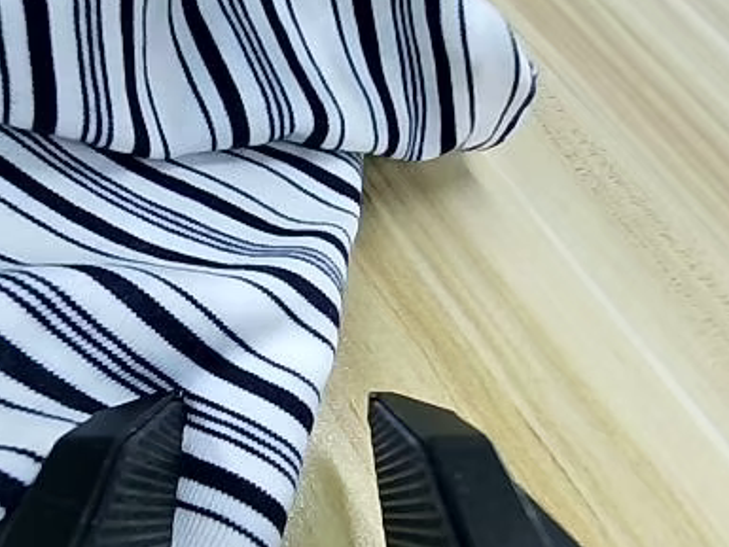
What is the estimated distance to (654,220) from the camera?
20.0cm

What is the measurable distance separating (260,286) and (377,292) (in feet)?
0.137

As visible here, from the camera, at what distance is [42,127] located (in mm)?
115

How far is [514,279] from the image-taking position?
0.532 ft

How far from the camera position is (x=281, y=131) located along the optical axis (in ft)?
0.481

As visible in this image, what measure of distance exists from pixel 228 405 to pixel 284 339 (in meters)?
0.017

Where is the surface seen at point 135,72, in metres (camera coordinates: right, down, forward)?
(-0.049, -0.043, 0.127)

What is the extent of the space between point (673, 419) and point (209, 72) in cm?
14.0

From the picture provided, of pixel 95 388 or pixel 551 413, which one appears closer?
pixel 95 388

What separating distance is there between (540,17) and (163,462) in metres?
0.234

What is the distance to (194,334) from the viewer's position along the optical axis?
99 millimetres

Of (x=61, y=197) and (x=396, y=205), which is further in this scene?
(x=396, y=205)

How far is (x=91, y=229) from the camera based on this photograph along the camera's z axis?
0.112 m

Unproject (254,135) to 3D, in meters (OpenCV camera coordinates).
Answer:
(-0.027, -0.033, 0.143)

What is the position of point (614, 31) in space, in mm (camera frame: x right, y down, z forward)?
(99, -95, 268)

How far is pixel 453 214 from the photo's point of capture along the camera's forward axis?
6.66 inches

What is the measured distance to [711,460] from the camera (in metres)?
0.147

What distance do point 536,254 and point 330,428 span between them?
0.084 m

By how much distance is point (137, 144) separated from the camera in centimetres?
12.7

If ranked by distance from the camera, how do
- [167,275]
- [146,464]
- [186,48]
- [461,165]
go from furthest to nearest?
[461,165]
[186,48]
[167,275]
[146,464]

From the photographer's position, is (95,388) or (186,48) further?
(186,48)

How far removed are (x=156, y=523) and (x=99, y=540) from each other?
2.0cm

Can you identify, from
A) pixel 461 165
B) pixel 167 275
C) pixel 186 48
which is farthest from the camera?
pixel 461 165
